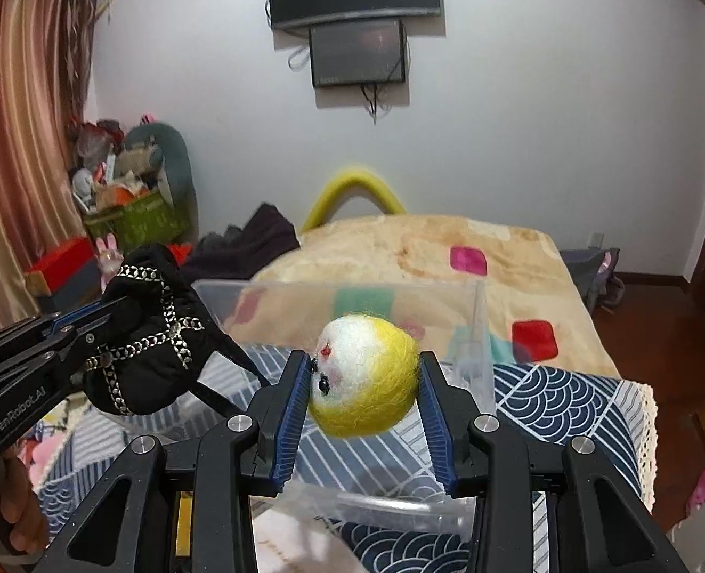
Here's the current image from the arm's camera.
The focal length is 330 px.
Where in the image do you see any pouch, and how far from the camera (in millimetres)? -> x=145, y=338, 172 mm
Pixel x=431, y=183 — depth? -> About 1418 mm from the camera.
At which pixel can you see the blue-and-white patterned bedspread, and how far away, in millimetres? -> x=545, y=408, 202 mm
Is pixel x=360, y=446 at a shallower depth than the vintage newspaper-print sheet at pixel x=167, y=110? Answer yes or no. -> I don't see the vintage newspaper-print sheet anywhere in the frame.
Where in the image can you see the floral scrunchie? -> I don't see a floral scrunchie.
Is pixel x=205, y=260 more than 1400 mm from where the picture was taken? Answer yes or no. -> No.
